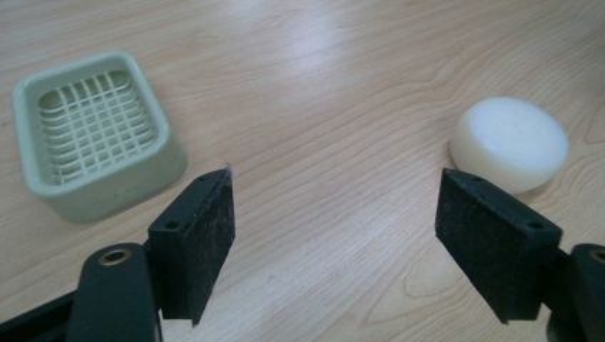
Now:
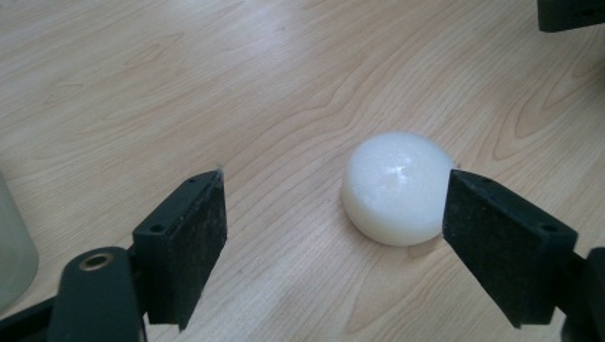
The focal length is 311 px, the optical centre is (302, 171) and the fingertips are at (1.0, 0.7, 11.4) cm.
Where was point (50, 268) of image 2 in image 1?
[197, 167]
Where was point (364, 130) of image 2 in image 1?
[465, 103]
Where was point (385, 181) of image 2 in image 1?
[501, 131]
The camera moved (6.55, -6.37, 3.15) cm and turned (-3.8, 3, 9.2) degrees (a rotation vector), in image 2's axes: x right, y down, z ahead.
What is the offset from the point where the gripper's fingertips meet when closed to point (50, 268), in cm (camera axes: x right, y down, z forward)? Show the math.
Same point in image 1: (197, 167)
Lens distortion: small
Corrected for the turn = (197, 167) rotated by (3.8, -3, -9.2) degrees = (177, 165)
Parallax in x = 177 - 50 = 127 px
Pixels from centre = 177 - 302 = -125 px
Depth = (focal length · move right - pixels from centre · move ahead) / parallax = (311 · 6.55 - (-125) · 3.15) / 127 = (2037.05 - (-393.75)) / 127 = 2430.8 / 127 = 19.1 cm
Right of the camera ≈ -15.7 cm
Down from the camera ≈ 6.1 cm
From the fingertips = (right, down, depth) - fingertips = (-15.7, 6.1, 19.1) - (1.0, 0.7, 11.4) = (-16.7, 5.4, 7.7) cm
Between the fingers? no
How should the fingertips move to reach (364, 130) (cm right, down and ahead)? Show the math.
Same point in image 1: (465, 103)
Lens distortion: small
Corrected for the turn = (465, 103) rotated by (3.8, -3, -9.2) degrees = (433, 59)
Parallax in y = 59 - 130 = -71 px
Pixels from centre = 59 - 171 = -112 px
Depth = (focal length · move down - pixels from centre · move ahead) / parallax = (311 · (-6.37) - (-112) · 3.15) / (-71) = (-1981.07 - (-352.8)) / (-71) = -1628.27 / (-71) = 22.9 cm
Right of the camera = (x - centre x) · depth / focal length = (364 - 302) · 22.9 / 311 = 4.6 cm
Down from the camera = (y - centre y) · depth / focal length = (130 - 171) · 22.9 / 311 = -3.0 cm
From the fingertips = (right, down, depth) - fingertips = (4.6, -3.0, 22.9) - (1.0, 0.7, 11.4) = (3.6, -3.7, 11.5) cm
Between the fingers? no
